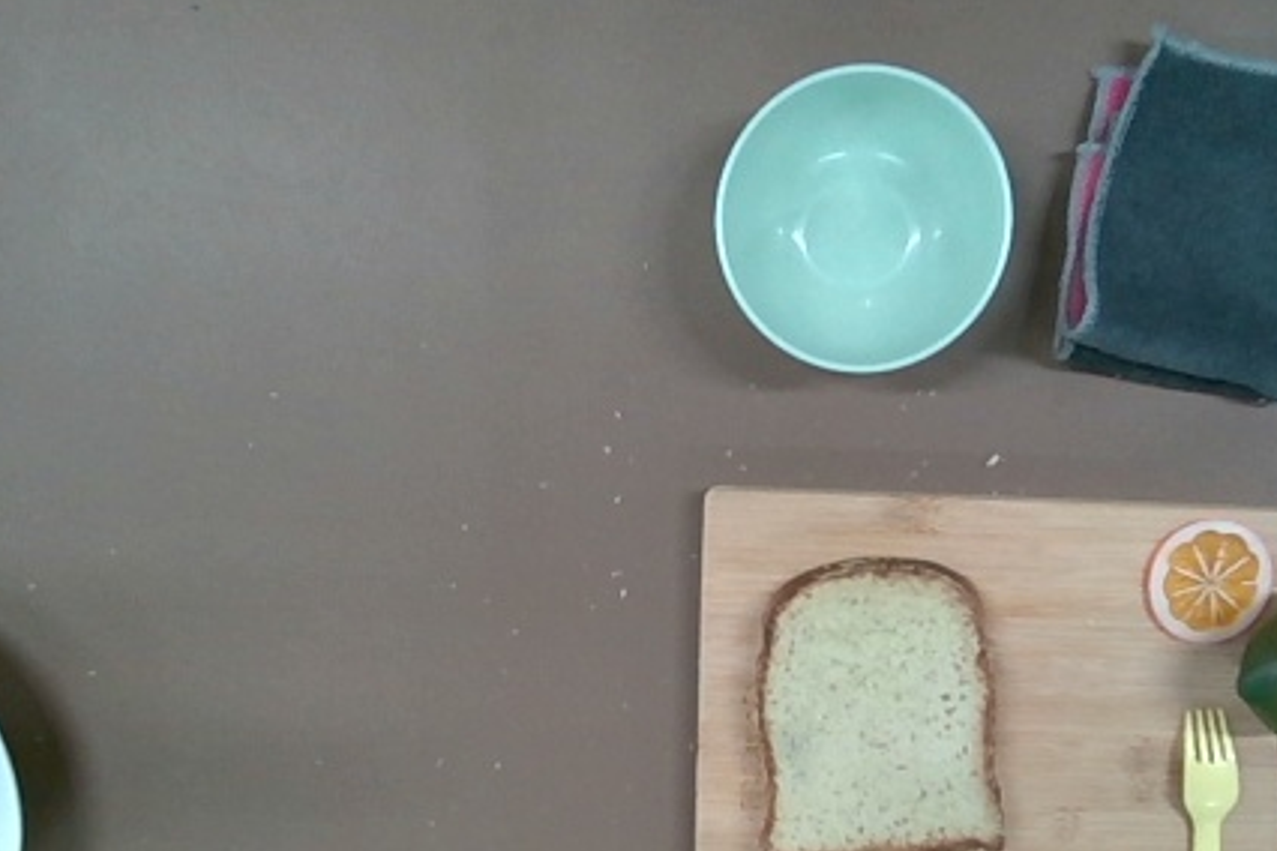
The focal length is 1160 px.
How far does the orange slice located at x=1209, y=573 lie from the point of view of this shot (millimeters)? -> Approximately 529 mm.
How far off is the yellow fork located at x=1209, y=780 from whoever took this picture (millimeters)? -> Approximately 543 mm.
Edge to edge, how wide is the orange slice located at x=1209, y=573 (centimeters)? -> Approximately 5.7 cm.
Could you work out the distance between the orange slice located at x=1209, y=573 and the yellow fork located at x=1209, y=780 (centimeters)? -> Approximately 9.8 cm.
